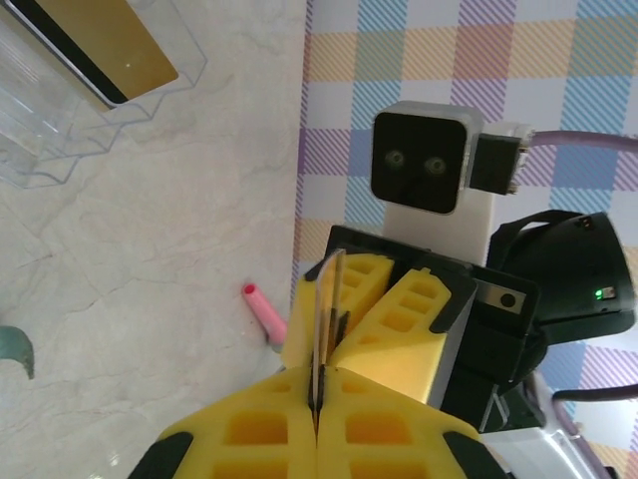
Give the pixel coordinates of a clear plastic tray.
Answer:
(60,130)

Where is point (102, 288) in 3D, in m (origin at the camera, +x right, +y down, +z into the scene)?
(-0.168, 0.038, 0.309)

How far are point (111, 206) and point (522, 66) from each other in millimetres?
664

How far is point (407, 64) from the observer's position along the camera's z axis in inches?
27.60

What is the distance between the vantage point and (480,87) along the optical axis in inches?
26.31

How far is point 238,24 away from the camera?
1.519 feet

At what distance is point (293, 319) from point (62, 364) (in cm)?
23.3

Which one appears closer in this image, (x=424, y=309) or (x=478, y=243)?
(x=424, y=309)

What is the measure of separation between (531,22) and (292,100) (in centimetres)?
41.1

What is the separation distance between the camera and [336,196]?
768mm

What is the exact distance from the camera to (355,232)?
7.63 inches

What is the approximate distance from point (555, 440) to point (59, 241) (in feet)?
1.273

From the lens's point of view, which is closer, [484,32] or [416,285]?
[416,285]

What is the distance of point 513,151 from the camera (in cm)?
15.4

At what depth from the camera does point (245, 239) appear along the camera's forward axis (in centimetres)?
53.9

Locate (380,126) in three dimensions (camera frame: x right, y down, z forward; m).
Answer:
(0.029, -0.049, 0.168)

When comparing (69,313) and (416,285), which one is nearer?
(416,285)

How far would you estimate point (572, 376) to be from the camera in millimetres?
638

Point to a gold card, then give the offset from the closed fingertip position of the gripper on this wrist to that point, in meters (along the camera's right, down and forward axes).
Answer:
(100, 45), offset (-0.115, -0.140, 0.115)
